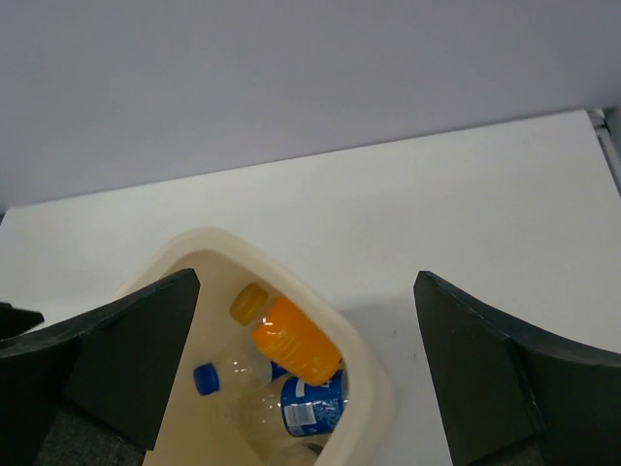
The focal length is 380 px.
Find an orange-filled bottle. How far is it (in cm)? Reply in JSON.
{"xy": [294, 341], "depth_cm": 37.0}
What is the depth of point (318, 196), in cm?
59.8
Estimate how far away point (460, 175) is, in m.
0.543
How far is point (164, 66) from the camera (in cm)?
47.5
